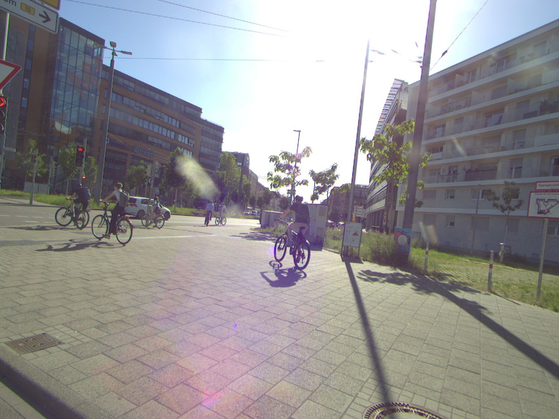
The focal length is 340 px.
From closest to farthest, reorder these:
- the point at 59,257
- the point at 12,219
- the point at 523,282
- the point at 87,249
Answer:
the point at 59,257 < the point at 87,249 < the point at 523,282 < the point at 12,219

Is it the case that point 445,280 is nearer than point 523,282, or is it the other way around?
point 445,280

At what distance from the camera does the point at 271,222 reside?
26689mm

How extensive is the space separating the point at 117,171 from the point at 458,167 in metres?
65.6

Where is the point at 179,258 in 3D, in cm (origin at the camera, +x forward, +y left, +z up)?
(829, 244, -115)

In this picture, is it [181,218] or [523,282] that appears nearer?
[523,282]

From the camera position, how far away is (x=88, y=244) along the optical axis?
9071 mm

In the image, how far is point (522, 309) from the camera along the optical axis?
6.72m

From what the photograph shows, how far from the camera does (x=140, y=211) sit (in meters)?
22.9

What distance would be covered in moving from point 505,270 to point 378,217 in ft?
179

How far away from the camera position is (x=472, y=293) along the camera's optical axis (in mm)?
7918

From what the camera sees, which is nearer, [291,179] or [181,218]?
[291,179]

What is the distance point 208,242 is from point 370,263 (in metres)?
5.82

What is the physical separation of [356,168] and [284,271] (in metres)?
6.35

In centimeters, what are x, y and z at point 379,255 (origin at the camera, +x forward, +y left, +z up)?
(1185, -342, -152)

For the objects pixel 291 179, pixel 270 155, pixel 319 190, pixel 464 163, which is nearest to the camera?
pixel 270 155

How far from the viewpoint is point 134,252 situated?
8.46 metres

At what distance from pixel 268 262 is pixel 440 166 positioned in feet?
134

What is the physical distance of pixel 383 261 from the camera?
38.9 feet

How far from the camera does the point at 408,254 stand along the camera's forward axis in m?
11.8

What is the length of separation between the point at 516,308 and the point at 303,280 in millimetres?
4189

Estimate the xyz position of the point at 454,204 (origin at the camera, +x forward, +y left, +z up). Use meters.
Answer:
(40.81, -20.45, 0.51)

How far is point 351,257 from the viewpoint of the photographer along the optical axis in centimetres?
1286
